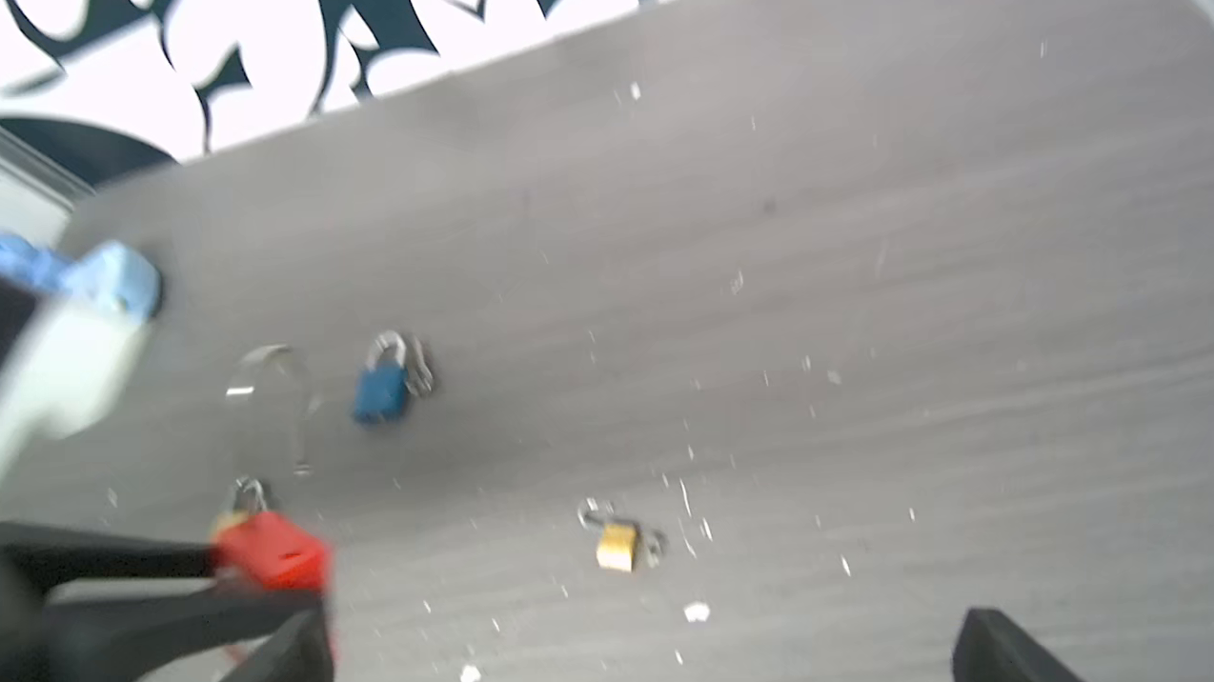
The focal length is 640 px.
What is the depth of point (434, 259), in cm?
53.9
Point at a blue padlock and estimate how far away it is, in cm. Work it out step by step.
Pixel: (394, 376)
Opposite edges: (383, 422), (411, 337)
Span in the image = √((411 - 383)² + (422 - 337)²) = 89 px
Real span ≈ 6.6 cm
Distance from the camera = focal length × real span / span in the image = 640 × 6.6 / 89 = 47.5 cm
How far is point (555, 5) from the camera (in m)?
0.662
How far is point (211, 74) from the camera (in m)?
0.705
